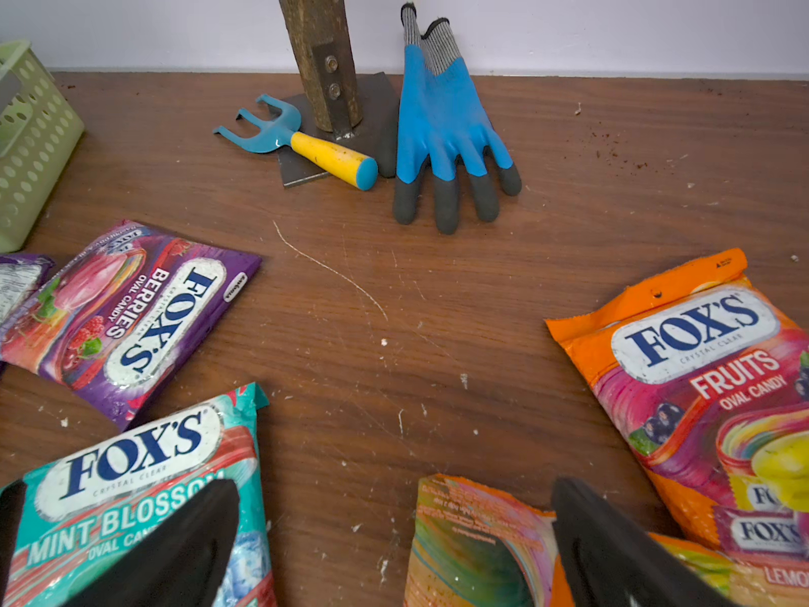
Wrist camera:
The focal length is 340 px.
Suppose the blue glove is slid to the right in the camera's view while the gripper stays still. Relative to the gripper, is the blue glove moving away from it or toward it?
away from it

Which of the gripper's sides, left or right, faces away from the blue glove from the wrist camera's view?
left

